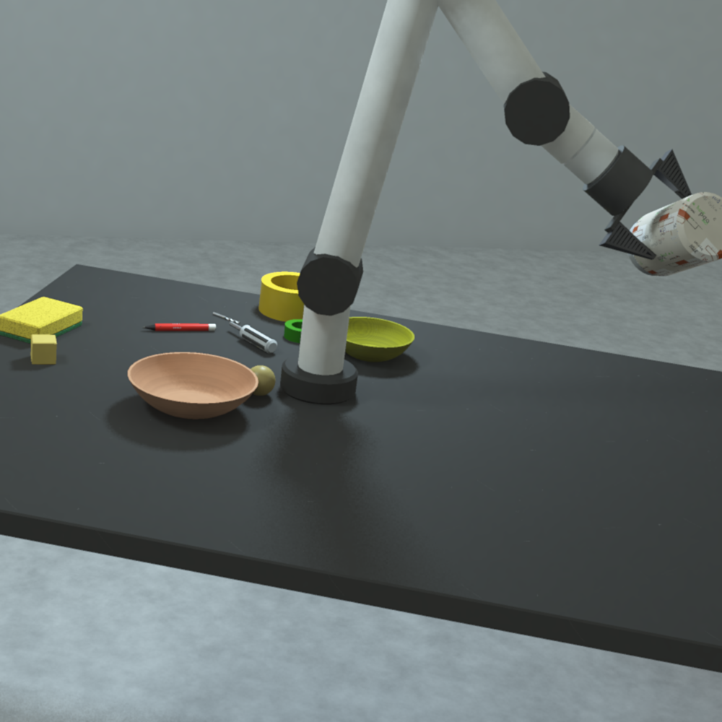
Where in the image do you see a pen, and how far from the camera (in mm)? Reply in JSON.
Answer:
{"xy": [181, 327], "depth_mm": 1813}

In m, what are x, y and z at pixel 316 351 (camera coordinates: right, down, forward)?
(-0.058, -0.012, 1.623)

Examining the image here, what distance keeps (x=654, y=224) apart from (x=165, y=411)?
648mm

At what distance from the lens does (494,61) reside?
147.4 cm

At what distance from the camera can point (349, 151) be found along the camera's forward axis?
153.5cm

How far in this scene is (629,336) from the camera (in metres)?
4.506

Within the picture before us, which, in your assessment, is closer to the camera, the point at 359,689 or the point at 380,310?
the point at 359,689

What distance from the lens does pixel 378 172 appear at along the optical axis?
1.539 m

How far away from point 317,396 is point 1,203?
3402mm

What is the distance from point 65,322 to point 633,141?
4092mm

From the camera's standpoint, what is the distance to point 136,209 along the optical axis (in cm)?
486.0

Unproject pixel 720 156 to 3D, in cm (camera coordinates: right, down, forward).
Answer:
(161.5, -92.0, 556.2)

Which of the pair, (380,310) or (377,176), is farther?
(380,310)

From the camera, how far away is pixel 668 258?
1.529 metres

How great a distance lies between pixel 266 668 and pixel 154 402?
102.9 centimetres

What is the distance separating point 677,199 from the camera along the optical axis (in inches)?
219.79

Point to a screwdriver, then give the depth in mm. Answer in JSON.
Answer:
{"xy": [256, 338], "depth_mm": 1782}

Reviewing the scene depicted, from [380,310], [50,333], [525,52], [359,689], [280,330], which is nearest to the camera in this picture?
[525,52]

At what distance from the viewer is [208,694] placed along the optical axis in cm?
228.4
